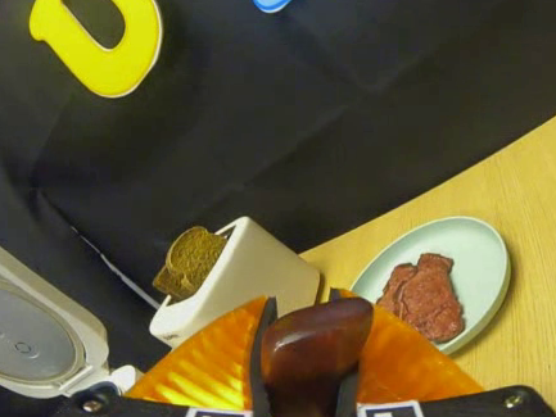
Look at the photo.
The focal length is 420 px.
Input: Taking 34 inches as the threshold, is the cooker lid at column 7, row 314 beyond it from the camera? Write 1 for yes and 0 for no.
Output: 0
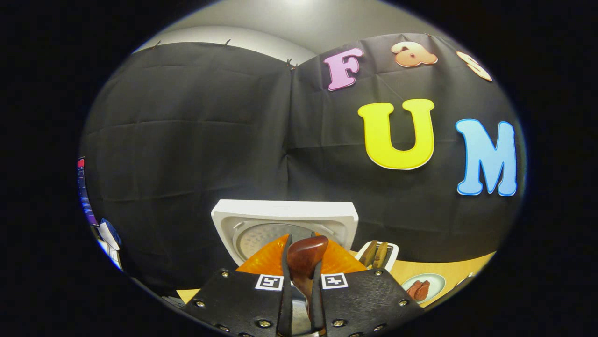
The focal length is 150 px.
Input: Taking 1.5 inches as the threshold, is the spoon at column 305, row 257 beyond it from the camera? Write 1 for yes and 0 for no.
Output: 1
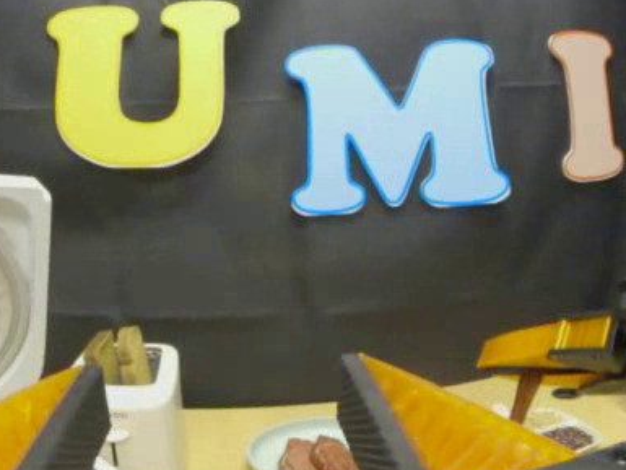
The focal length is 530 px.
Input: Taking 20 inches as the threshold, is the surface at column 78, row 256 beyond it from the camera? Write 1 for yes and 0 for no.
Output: 1
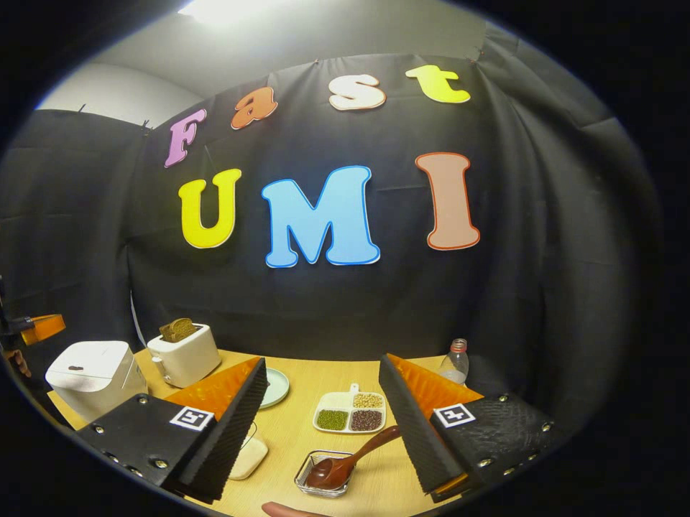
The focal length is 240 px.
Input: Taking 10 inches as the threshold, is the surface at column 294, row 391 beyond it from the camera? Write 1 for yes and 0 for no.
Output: 1
